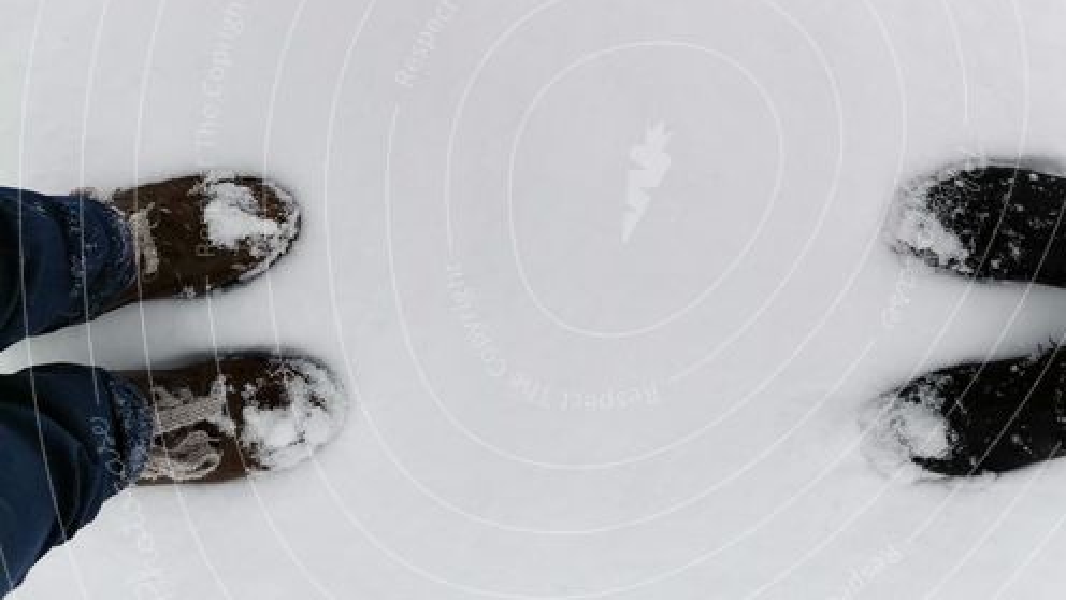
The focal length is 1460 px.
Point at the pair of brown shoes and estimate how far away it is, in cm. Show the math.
Pixel: (226, 386)
Endpoints: (192, 177), (248, 474)
Size in pixels = √((248 - 192)² + (474 - 177)²) = 302 px
Physical size ≈ 26.6 cm
Distance = focal length × physical size / size in pixels = 1460 × 26.6 / 302 = 128.6 cm
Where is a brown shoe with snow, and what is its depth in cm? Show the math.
Pixel: (237, 416)
Endpoints: (153, 431), (344, 398)
Size in pixels = √((344 - 153)² + (431 - 398)²) = 194 px
Physical size ≈ 17.1 cm
Distance = focal length × physical size / size in pixels = 1460 × 17.1 / 194 = 128.7 cm
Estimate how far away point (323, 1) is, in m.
1.330
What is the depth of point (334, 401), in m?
1.321
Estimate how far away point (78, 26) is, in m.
1.323
